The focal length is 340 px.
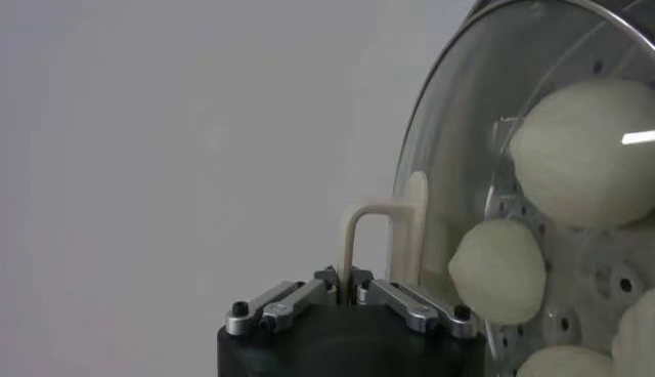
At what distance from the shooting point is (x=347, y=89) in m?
0.487

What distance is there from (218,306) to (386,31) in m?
0.463

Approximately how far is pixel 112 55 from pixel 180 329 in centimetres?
38.2

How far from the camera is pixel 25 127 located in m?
0.436

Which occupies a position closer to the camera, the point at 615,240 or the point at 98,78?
the point at 615,240

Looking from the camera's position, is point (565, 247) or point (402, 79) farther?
point (402, 79)

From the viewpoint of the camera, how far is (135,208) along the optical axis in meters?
0.462

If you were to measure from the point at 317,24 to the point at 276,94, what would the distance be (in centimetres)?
11.8

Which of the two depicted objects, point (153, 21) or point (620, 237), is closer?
point (620, 237)

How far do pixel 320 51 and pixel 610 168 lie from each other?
0.406 metres

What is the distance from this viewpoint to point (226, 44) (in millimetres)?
468

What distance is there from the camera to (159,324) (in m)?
0.467

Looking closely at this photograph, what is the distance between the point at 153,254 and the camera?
0.466 meters

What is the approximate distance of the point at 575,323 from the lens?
0.196 m

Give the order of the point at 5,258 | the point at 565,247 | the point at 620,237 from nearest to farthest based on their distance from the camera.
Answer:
the point at 620,237, the point at 565,247, the point at 5,258

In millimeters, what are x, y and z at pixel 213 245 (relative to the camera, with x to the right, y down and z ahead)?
(-160, 72, 473)

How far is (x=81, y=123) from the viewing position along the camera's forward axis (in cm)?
44.4

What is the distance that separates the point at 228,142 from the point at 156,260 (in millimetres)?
192

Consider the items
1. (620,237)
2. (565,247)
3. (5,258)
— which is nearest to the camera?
(620,237)

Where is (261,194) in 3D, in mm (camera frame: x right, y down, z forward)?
(-93, 0, 478)

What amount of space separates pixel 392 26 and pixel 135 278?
20.15 inches

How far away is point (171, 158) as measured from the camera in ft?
1.526

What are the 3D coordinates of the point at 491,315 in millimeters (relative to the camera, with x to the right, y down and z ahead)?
(118, 86, 240)
